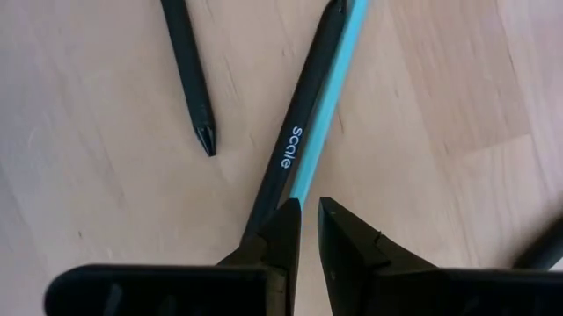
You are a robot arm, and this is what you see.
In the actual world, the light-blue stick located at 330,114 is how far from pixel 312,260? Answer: 0.068 metres
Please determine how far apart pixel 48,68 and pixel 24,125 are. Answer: 0.029 metres
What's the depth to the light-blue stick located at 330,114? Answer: 0.127 metres
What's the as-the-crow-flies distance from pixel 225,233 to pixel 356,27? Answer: 0.111 metres
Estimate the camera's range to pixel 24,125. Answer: 0.129 metres
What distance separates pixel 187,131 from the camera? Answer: 0.130 metres
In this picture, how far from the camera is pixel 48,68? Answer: 0.128 metres
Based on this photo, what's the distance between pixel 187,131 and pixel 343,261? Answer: 0.092 metres
